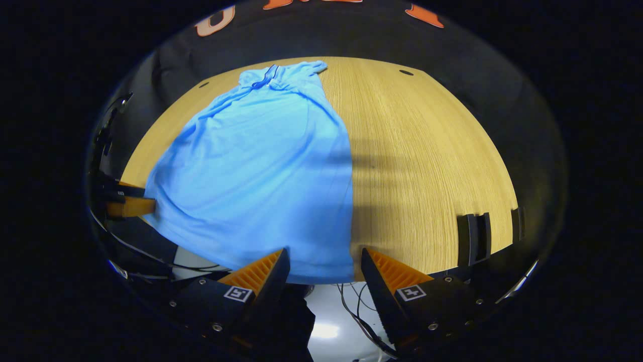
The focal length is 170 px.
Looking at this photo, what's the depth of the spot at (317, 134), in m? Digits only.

0.196

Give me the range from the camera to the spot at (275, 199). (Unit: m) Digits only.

0.159

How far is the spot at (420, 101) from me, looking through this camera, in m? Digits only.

0.257

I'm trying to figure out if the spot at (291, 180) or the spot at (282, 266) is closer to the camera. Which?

spot at (282, 266)

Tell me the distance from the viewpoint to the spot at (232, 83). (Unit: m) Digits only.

0.355

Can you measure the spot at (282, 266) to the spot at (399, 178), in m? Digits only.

0.156

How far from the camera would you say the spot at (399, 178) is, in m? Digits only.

0.169

